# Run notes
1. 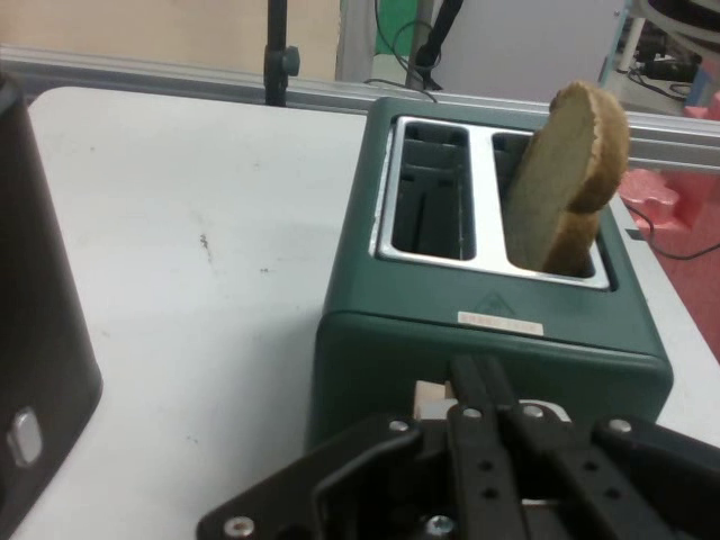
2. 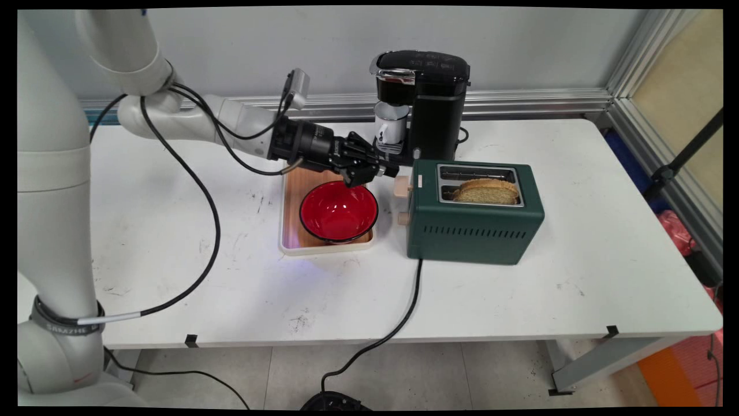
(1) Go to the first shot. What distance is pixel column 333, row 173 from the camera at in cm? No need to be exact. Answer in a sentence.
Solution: Along the camera's viewing axis, pixel column 333, row 173 is 66 centimetres out.
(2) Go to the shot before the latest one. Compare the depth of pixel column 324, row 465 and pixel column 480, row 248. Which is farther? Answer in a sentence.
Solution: Depth comparison of pixel column 324, row 465 and pixel column 480, row 248: the farther is pixel column 480, row 248.
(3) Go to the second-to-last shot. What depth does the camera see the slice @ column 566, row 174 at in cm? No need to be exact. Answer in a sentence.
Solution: The z-distance from the camera to the slice @ column 566, row 174 is 29 centimetres.
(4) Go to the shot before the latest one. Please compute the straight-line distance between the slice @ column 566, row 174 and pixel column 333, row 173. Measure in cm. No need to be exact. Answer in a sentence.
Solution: Pixel column 333, row 173 lies at a distance from the slice @ column 566, row 174 of about 39 centimetres.
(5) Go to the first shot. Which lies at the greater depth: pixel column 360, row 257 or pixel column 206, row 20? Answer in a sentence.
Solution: Between pixel column 360, row 257 and pixel column 206, row 20, the object deeper in the scene is pixel column 206, row 20.
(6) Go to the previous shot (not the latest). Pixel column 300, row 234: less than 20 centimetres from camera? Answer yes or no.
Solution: No.
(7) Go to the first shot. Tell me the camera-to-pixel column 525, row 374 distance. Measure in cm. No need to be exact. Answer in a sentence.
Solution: In camera coordinates, pixel column 525, row 374 has a depth of 23 centimetres.
